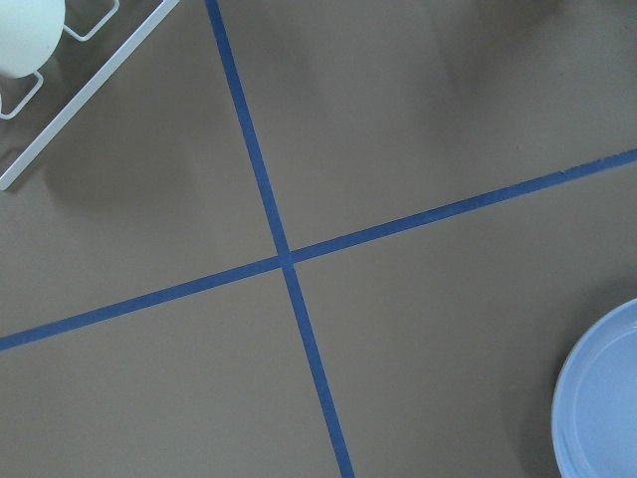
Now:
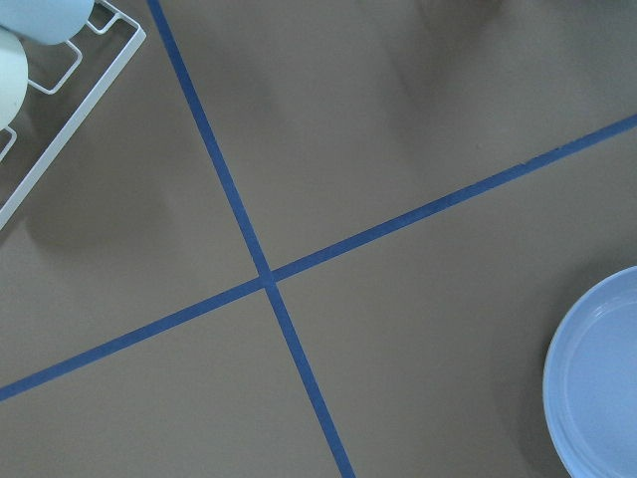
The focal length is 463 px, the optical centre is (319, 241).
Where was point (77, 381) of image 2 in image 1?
[81, 340]
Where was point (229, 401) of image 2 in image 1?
[233, 378]
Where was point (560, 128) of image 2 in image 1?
[605, 140]
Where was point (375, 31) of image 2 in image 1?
[427, 14]
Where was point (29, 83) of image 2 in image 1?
[64, 28]
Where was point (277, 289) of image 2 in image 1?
[294, 270]
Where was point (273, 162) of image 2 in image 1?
[304, 139]
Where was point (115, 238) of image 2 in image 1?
[135, 199]
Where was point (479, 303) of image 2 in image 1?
[498, 308]
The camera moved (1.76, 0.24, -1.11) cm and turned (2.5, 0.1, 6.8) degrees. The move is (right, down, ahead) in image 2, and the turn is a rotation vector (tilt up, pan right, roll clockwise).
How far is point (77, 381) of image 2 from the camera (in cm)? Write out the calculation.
Same point in image 1: (81, 340)
Lens distortion: small
Corrected for the turn = (81, 340) rotated by (-2.5, -0.1, -6.8) degrees = (92, 389)
Disparity in x = 92 - 77 = 15 px
Pixels from centre = 92 - 319 = -227 px
Depth = (focal length * move right - pixels from centre * move ahead) / disparity = (463 * 1.76 - (-227) * (-1.11)) / 15 = (814.88 - 251.97) / 15 = 562.91 / 15 = 37.5 cm
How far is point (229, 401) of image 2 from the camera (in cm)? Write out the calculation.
Same point in image 1: (233, 378)
Lens distortion: small
Corrected for the turn = (233, 378) rotated by (-2.5, -0.1, -6.8) degrees = (249, 410)
Disparity in x = 249 - 229 = 20 px
Pixels from centre = 249 - 319 = -70 px
Depth = (focal length * move right - pixels from centre * move ahead) / disparity = (463 * 1.76 - (-70) * (-1.11)) / 20 = (814.88 - 77.7) / 20 = 737.18 / 20 = 36.9 cm
